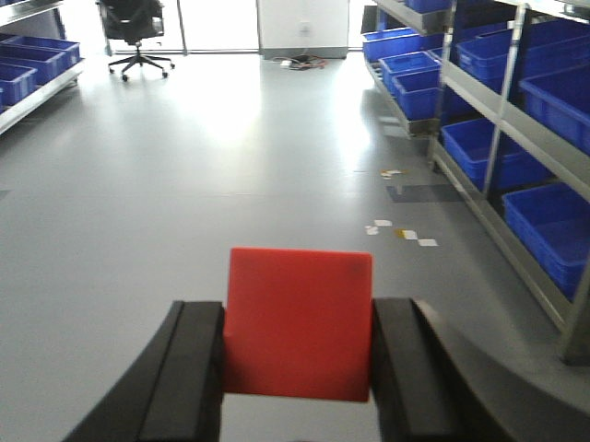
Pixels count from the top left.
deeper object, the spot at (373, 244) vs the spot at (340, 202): The spot at (340, 202).
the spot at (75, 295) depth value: 1.61 m.
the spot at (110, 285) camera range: 1.65 m.
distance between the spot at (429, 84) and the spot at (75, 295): 2.17 m.
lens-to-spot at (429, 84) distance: 2.70 m.
